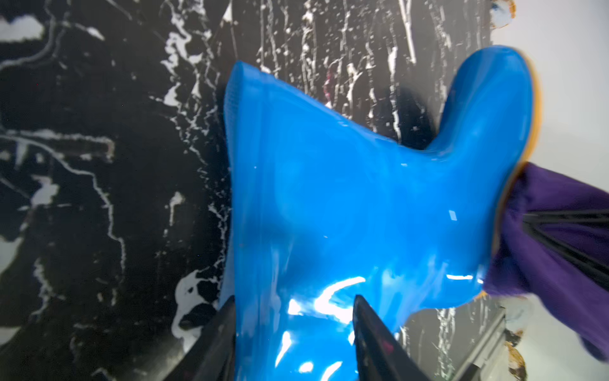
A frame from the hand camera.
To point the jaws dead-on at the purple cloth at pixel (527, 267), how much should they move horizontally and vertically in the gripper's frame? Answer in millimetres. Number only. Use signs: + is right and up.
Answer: [+173, -35]
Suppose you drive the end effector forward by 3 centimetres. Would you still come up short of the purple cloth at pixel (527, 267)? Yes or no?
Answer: Yes
